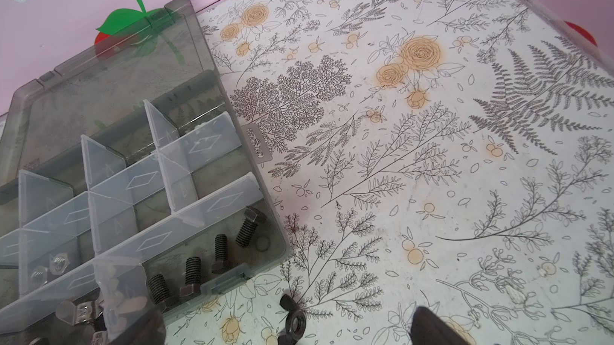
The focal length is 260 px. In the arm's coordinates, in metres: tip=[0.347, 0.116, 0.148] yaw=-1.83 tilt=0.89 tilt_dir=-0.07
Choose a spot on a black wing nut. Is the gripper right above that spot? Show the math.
Black wing nut: at (293, 325)
Where the gripper would land: (321, 306)
Error right in the image: about -0.022 m
Error up in the image: about -0.011 m
Image right, in the arm's axes = (cos(yaw), sin(yaw)) = (cos(-1.83), sin(-1.83)) = (-0.256, -0.967)
Image up, in the arm's axes = (-sin(yaw), cos(yaw)) = (0.967, -0.256)
Move = error right * image right + error up * image up = -0.022 * (-0.256, -0.967) + (-0.011) * (0.967, -0.256) = (-0.005, 0.024) m
Goal = tip + move = (0.347, 0.116) + (-0.005, 0.024) = (0.342, 0.140) m
Length of the move = sqrt((-0.005)^2 + 0.024^2) = 0.025 m
Lined up (within 0.02 m)? 0.025 >= 0.02, so no
